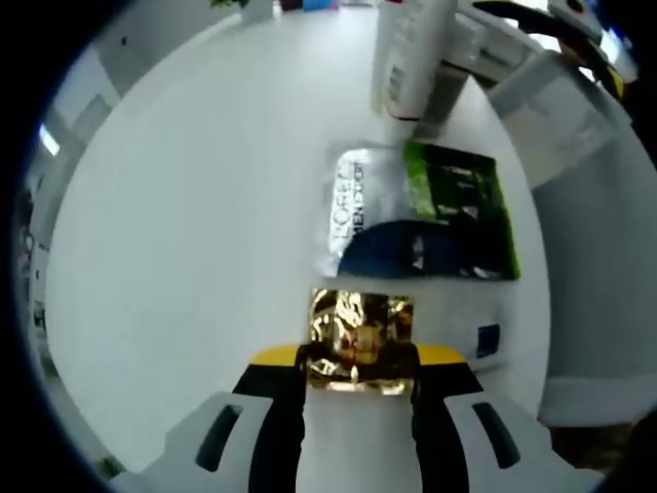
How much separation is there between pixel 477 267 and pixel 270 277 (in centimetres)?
14.5

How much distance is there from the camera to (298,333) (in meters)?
0.127

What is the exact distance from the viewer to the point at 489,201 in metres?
0.154

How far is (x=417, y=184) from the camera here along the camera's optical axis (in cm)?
15.4

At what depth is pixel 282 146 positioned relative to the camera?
16.7 centimetres

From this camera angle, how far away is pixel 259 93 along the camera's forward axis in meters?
0.194

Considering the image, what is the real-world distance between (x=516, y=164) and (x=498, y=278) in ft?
0.471

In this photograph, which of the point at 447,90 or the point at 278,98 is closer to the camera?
the point at 447,90

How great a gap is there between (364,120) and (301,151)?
6.9 centimetres

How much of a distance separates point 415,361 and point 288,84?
295mm

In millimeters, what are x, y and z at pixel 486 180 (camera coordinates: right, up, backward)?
(123, 65, -161)

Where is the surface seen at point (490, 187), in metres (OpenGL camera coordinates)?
(0.126, 0.058, -0.159)

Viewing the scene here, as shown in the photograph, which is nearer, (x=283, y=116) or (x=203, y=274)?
(x=203, y=274)

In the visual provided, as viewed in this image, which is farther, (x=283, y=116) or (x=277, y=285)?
(x=283, y=116)

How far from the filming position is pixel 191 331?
0.123 meters

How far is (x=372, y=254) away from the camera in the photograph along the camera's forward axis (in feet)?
0.455

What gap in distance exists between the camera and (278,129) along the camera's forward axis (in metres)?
0.173

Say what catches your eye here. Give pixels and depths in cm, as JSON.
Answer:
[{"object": "flat sachet pack", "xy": [421, 211], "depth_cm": 14.8}, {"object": "crinkled gold foil sachet", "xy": [359, 339], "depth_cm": 12.2}, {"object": "plain white table", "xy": [195, 226], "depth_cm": 14.5}]
